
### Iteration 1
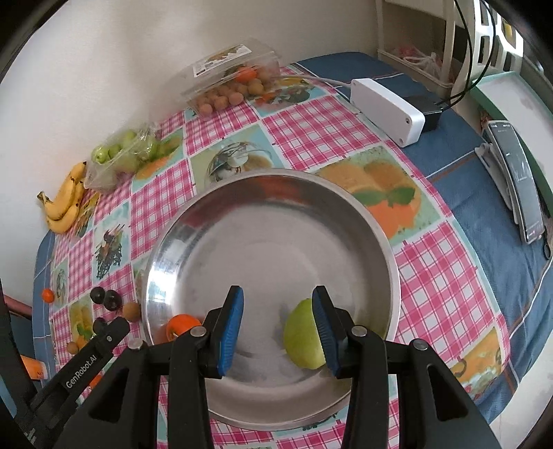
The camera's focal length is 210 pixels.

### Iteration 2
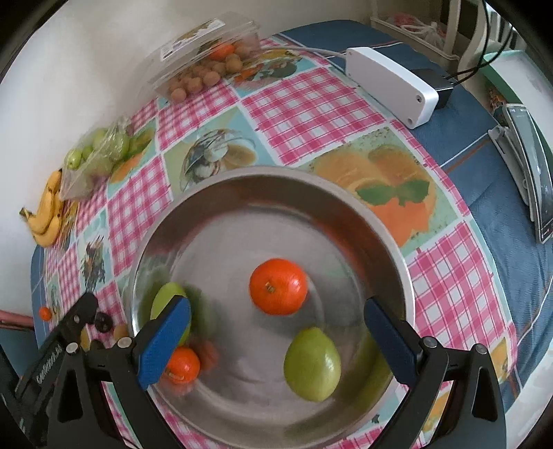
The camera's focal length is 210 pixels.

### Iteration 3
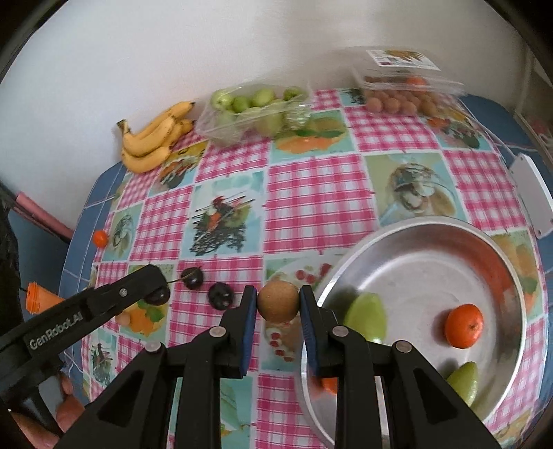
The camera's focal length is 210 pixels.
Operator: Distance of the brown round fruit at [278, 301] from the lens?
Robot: 11.1 centimetres
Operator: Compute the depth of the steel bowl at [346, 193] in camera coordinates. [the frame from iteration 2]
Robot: 13.3 centimetres
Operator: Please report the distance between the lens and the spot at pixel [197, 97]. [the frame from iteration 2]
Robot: 25.3 centimetres
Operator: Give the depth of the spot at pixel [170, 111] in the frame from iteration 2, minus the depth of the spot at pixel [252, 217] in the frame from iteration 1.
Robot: 5.0 centimetres
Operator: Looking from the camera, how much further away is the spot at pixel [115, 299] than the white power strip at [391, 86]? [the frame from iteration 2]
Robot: 5.4 centimetres
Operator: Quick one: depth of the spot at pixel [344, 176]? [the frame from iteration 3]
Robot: 23.4 centimetres
